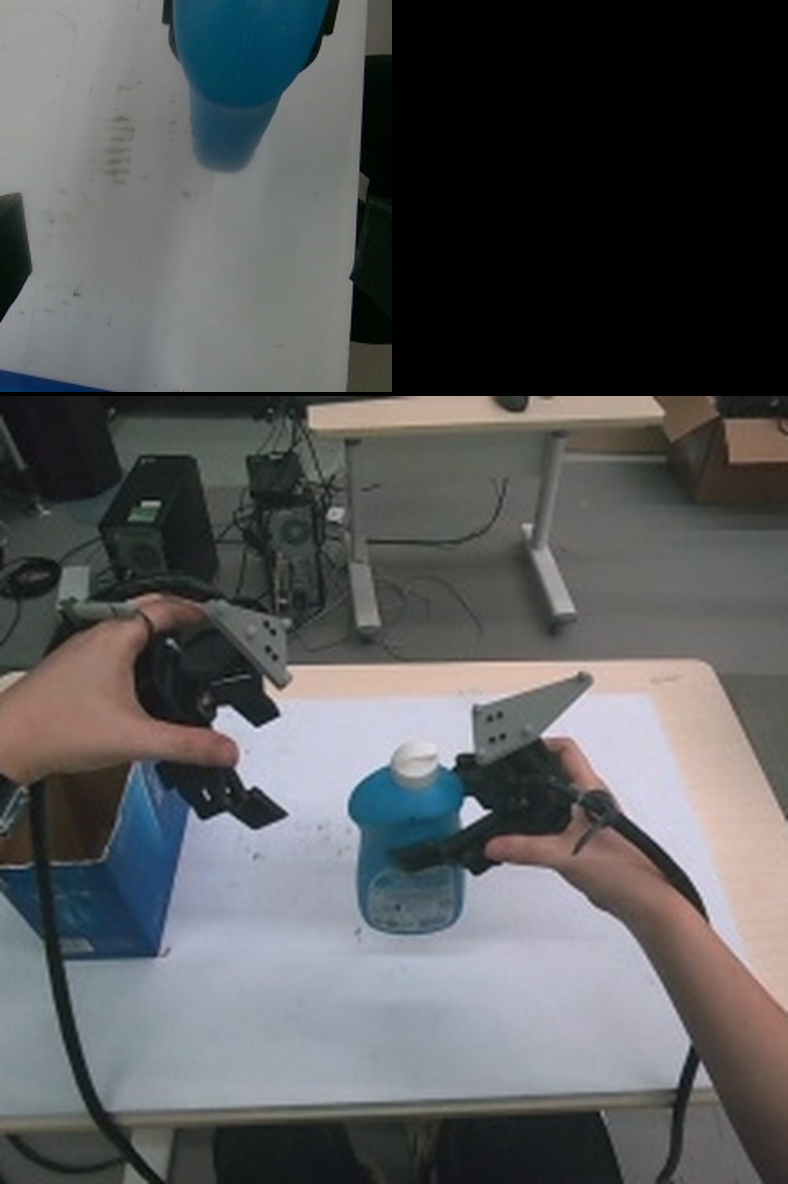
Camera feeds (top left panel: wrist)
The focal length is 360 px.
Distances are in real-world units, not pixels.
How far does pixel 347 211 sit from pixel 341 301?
0.275 feet

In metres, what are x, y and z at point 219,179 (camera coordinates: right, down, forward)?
(0.022, -0.017, 0.354)

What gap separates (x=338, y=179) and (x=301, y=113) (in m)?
0.074

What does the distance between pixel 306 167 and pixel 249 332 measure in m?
0.166

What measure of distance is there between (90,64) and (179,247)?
21.4cm

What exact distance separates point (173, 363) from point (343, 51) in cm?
35.1

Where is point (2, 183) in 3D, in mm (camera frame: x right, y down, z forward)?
(-200, -13, 346)

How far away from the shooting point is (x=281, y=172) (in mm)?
358

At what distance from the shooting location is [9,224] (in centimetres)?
8.1

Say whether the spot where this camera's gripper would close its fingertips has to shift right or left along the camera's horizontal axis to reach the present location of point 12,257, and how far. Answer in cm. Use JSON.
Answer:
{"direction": "left", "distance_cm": 4.2}

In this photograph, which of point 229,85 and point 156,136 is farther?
point 156,136

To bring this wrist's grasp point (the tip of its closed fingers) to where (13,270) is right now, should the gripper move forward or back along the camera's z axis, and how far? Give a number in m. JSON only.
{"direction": "back", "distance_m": 0.031}

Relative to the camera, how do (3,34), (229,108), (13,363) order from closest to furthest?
(229,108), (13,363), (3,34)

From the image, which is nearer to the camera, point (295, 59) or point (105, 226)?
point (295, 59)

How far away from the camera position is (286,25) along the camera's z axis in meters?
0.117

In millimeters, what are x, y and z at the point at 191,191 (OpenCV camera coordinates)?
(-5, -4, 351)

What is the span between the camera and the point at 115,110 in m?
0.361

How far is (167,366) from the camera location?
32.7 cm

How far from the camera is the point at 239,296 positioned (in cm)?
33.9

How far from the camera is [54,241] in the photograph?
1.113 ft

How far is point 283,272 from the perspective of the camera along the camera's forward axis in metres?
0.344

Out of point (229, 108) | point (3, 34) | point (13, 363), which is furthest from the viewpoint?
point (3, 34)

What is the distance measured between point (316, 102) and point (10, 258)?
1.143 feet

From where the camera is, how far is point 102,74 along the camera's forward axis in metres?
0.366

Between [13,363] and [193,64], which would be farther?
[13,363]

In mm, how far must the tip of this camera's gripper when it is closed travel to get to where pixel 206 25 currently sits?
65

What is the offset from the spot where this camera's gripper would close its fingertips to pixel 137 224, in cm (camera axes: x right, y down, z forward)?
(-5.4, 2.0, 23.1)
